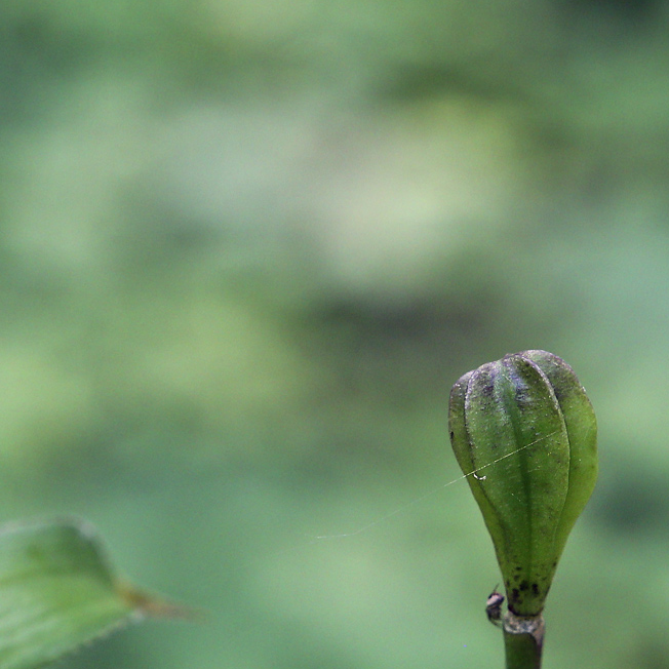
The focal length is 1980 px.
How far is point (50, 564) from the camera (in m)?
0.210
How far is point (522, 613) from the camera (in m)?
0.163
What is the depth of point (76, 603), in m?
0.209
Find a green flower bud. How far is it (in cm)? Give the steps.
Pixel: (525, 463)
Edges: (517, 354), (535, 615)
Apparent size = √((535 − 517)² + (615 − 354)²) = 262 px
Actual size ≈ 2.1 cm
Depth = focal length × actual size ÷ apparent size = 1980 × 2.1 ÷ 262 = 15.9 cm
